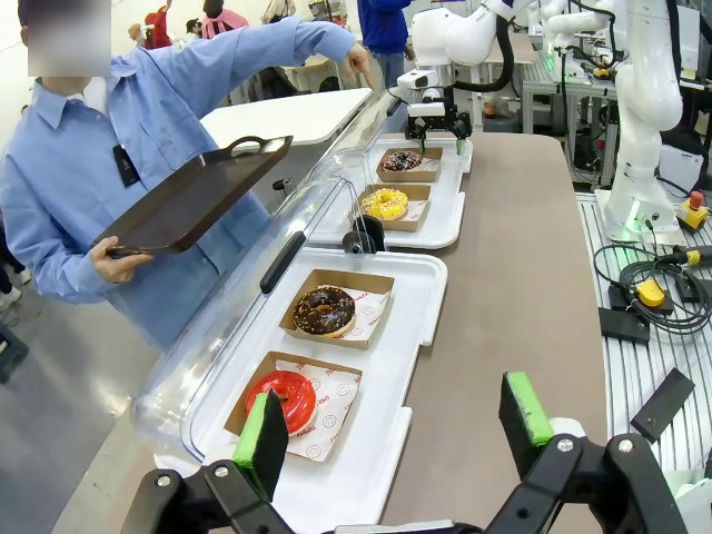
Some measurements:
Q1. Which has the larger depth value, the surface at (87, 486) or the surface at (305, 442)?
A1. The surface at (87, 486)

Q2. Which of the surface at (225, 436) and the surface at (340, 298) is the camera farther from?
A2. The surface at (340, 298)

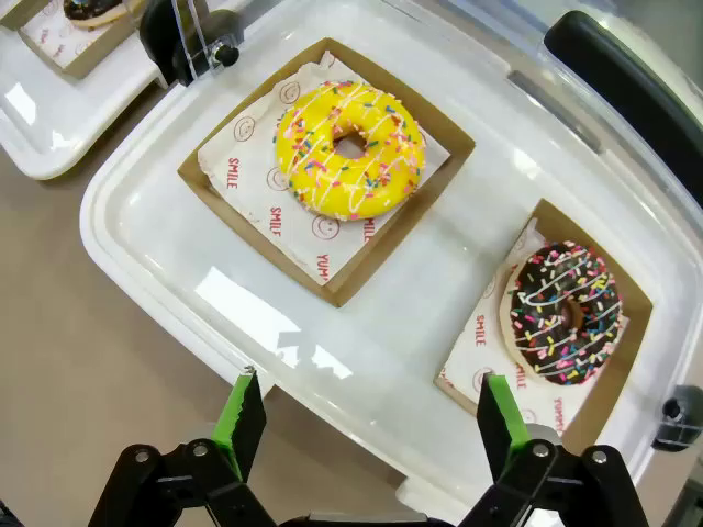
Q3. Which has the larger depth value, the surface at (490, 414) or the surface at (302, 412)?
A3. The surface at (302, 412)

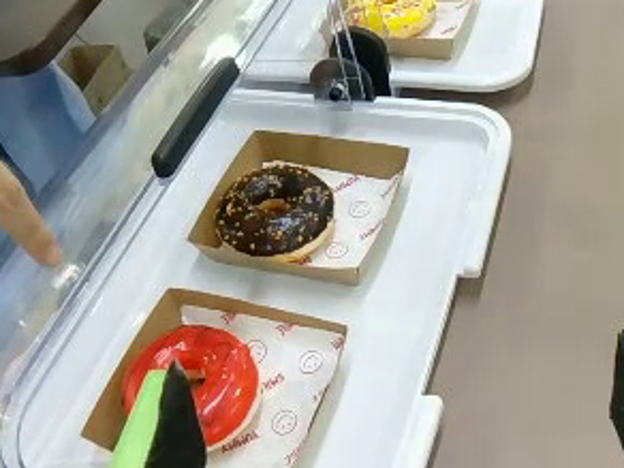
Q4. Which has the larger depth value, the surface at (605, 167) or the surface at (612, 20)?
A4. The surface at (612, 20)

